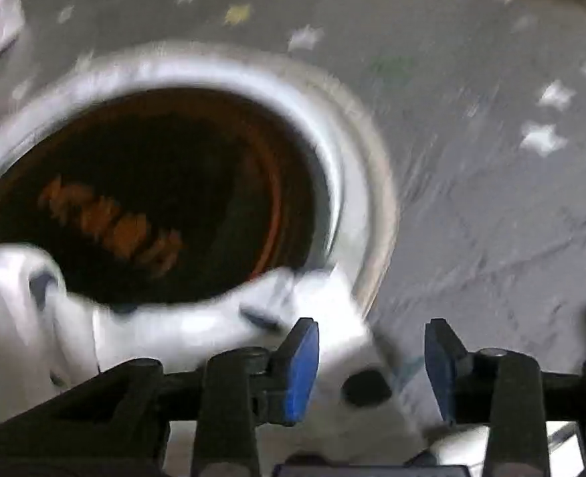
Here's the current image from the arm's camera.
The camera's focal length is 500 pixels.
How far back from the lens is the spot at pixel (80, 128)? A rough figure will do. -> About 30 cm.
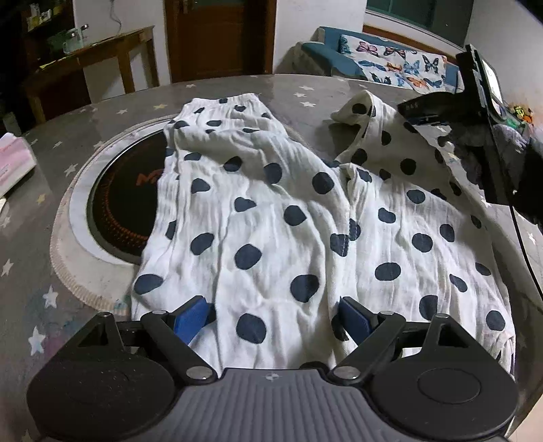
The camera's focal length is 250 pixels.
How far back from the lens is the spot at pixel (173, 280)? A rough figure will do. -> About 16 cm.
